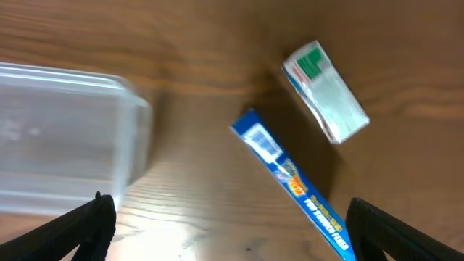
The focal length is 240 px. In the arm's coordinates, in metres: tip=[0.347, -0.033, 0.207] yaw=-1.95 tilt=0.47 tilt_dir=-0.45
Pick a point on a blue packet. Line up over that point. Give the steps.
Blue packet: pixel (250, 129)
Going straight down, the gripper lands at: (224, 162)
Offset right in the image ~ 0.022 m
Offset up in the image ~ 0.040 m
Image right, in the arm's axes = (cos(yaw), sin(yaw)) = (cos(-1.95), sin(-1.95)) = (-0.370, -0.929)
Image up, in the arm's axes = (-sin(yaw), cos(yaw)) = (0.929, -0.370)
Move = offset right * image right + offset up * image up = 0.022 * (-0.370, -0.929) + 0.040 * (0.929, -0.370) = (0.029, -0.035) m
Goal = tip + move = (0.347, -0.033) + (0.029, -0.035) = (0.376, -0.068) m
Length of the move = sqrt(0.029**2 + (-0.035)**2) = 0.045 m
Lined up already (within 0.02 m)? 0.045 >= 0.02, so no
